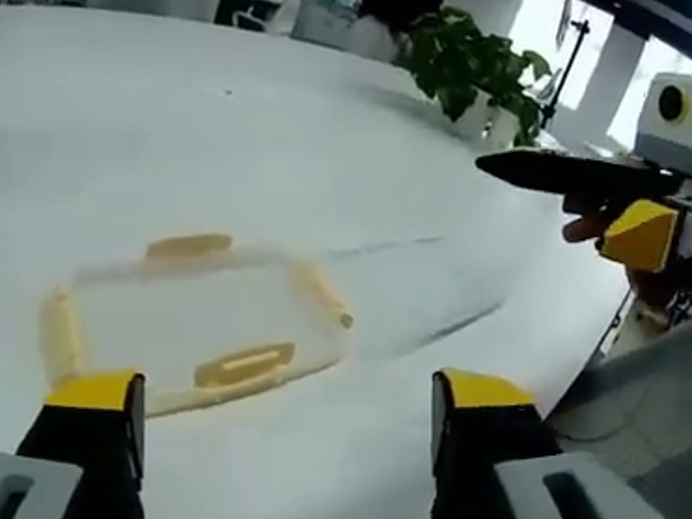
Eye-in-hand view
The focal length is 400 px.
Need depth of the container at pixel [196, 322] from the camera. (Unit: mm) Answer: The depth is 242 millimetres.
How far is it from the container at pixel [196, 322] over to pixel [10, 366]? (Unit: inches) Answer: Around 4.9 inches.
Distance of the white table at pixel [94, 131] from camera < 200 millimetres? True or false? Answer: False.
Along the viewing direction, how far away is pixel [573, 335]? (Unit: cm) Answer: Its depth is about 41.3 centimetres.
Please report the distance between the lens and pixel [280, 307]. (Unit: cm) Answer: I'd say 28.3 centimetres.
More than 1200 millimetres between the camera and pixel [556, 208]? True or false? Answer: False.
